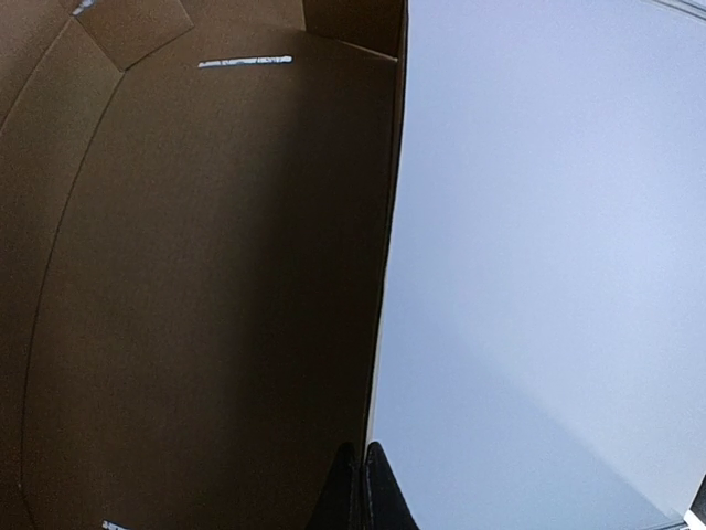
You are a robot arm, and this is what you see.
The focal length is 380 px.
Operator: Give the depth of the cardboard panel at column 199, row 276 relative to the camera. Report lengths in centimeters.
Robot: ~15.5 cm
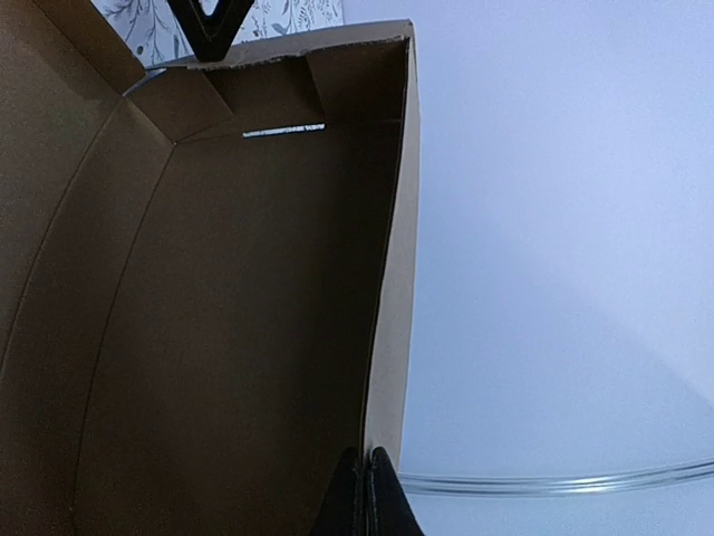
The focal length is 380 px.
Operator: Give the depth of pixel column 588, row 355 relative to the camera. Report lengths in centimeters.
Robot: ~58.6 cm
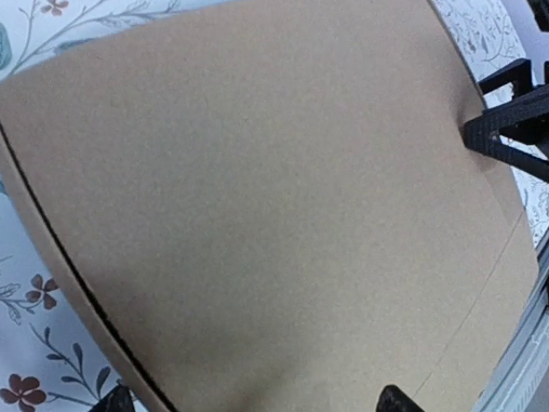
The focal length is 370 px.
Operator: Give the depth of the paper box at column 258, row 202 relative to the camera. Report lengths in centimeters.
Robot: ~11.9 cm
